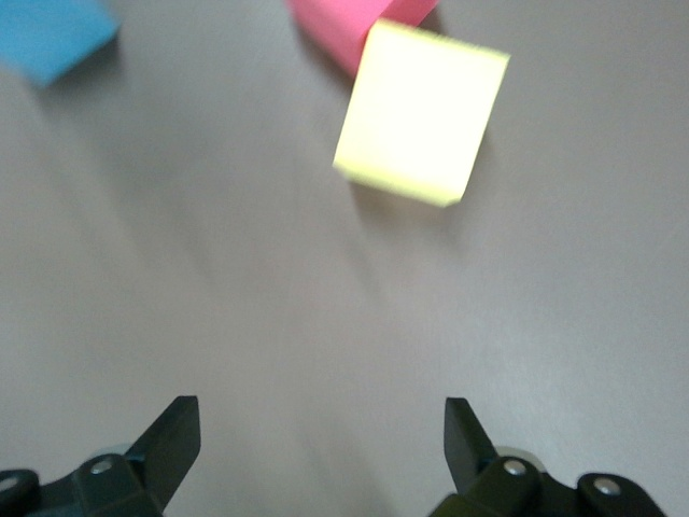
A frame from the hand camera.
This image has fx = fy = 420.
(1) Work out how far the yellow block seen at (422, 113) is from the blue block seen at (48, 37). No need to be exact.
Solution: Approximately 213 mm
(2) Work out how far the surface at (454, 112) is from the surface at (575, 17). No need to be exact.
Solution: Approximately 113 mm
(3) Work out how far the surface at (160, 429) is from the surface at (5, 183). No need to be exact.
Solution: Approximately 240 mm
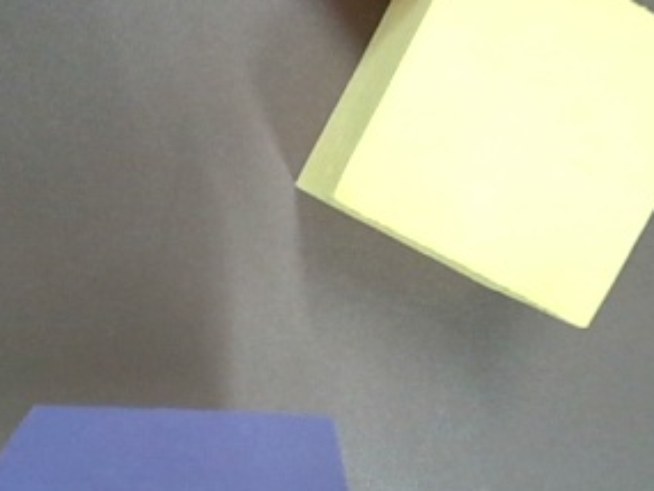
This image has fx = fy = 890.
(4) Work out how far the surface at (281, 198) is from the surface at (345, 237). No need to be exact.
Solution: Approximately 20 mm
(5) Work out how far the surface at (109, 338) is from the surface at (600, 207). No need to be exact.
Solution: Approximately 126 mm
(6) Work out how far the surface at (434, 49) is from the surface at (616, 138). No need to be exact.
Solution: Approximately 41 mm
